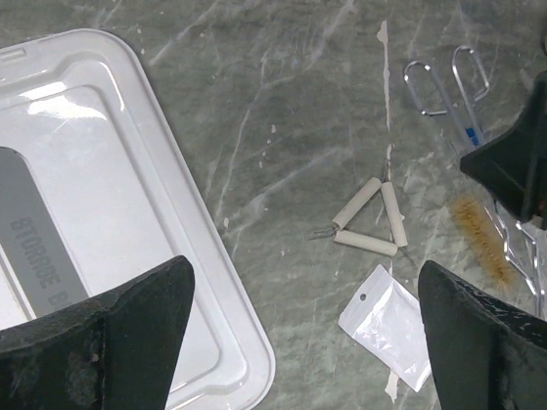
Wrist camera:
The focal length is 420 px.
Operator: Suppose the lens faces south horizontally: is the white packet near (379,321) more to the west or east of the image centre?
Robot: West
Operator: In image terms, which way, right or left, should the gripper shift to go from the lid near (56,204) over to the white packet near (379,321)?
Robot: Right
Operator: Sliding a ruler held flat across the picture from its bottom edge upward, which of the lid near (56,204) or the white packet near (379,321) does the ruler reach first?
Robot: The white packet
